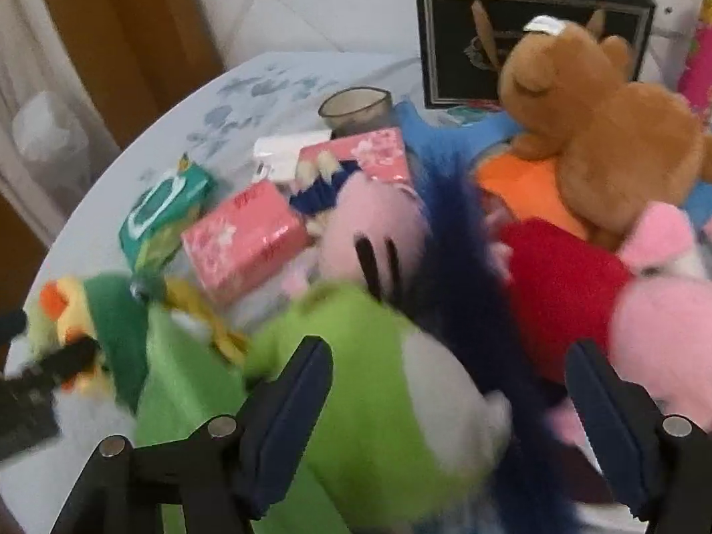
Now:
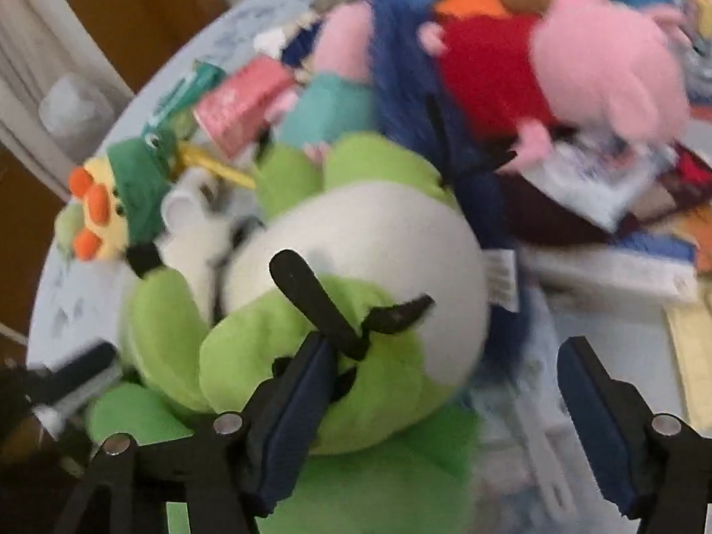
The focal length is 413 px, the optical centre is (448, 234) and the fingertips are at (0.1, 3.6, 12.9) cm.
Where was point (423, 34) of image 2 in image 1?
[488, 255]
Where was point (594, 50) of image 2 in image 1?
[681, 351]
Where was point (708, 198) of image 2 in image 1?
out of view
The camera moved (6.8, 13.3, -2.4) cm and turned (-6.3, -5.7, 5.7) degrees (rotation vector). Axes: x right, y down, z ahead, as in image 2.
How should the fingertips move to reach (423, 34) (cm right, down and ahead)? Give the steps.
Match in image 1: (488, 255)
Lens distortion: too large to triangulate
Depth ≈ 28.1 cm
Right of the camera ≈ -1.8 cm
Down from the camera ≈ -14.8 cm
From the fingertips = (right, down, depth) - fingertips = (-1.8, -14.8, 28.1) - (0.1, 3.6, 12.9) = (-1.9, -18.4, 15.2) cm
Between the fingers? no
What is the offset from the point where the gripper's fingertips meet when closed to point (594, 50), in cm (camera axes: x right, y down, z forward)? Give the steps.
Match in image 1: (681, 351)
Lens distortion: too large to triangulate
Depth ≈ 20.4 cm
Right of the camera ≈ 8.2 cm
Down from the camera ≈ -10.3 cm
From the fingertips = (right, down, depth) - fingertips = (8.2, -10.3, 20.4) - (0.1, 3.6, 12.9) = (8.1, -13.9, 7.5) cm
Between the fingers? no
